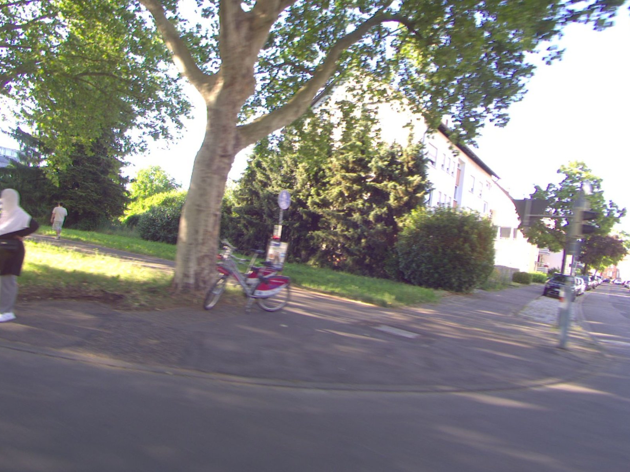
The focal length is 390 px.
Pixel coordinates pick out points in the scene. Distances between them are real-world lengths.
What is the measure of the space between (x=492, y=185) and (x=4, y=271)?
53.2 meters

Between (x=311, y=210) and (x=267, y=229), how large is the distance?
3.51 meters

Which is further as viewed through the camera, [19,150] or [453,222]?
[19,150]

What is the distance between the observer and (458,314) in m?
10.9

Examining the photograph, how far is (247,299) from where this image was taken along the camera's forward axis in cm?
705

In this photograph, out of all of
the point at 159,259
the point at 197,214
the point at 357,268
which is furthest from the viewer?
the point at 357,268

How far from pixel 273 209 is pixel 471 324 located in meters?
17.7

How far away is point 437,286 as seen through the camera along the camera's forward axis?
719 inches

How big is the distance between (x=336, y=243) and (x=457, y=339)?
14.1 meters

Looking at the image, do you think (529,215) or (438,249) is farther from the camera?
(438,249)

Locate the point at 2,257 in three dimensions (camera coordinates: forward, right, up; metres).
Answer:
(4.88, -4.04, -0.26)

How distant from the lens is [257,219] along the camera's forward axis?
2677 cm

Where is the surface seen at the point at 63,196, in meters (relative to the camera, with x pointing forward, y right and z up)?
(34.77, -22.93, 3.51)

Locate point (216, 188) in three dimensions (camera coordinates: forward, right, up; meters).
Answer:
(7.35, -1.87, 0.86)

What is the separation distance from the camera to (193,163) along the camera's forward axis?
23.9 feet

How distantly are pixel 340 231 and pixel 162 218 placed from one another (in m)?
15.3

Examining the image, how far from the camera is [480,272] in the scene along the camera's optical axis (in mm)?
17650

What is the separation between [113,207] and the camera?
1461 inches

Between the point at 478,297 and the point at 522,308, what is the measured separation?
2071mm

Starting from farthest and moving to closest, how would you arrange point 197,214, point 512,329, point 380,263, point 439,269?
point 380,263 > point 439,269 > point 512,329 > point 197,214

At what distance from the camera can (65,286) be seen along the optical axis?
6.95 m

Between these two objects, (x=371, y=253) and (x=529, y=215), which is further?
(x=371, y=253)

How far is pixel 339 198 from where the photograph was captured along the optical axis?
2222 centimetres
